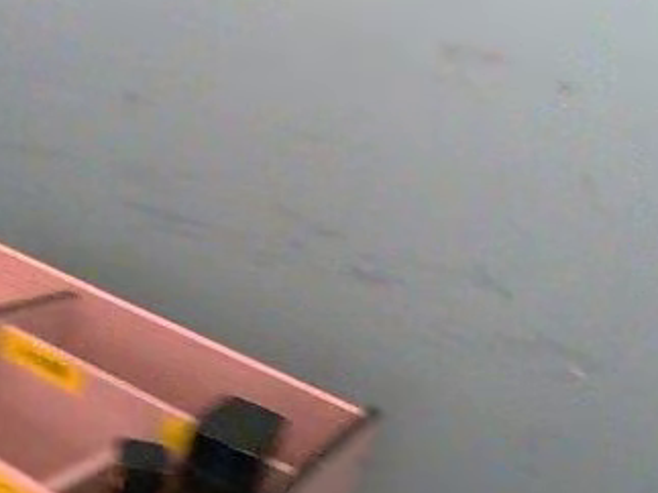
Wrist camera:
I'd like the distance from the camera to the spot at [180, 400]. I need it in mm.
375 millimeters

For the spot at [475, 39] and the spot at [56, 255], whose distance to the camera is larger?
the spot at [56, 255]

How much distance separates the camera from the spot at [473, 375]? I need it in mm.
437 millimeters

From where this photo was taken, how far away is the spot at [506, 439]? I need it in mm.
437 millimeters

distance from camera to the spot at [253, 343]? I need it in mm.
470 millimeters

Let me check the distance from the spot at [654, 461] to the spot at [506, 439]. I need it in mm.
72 millimeters

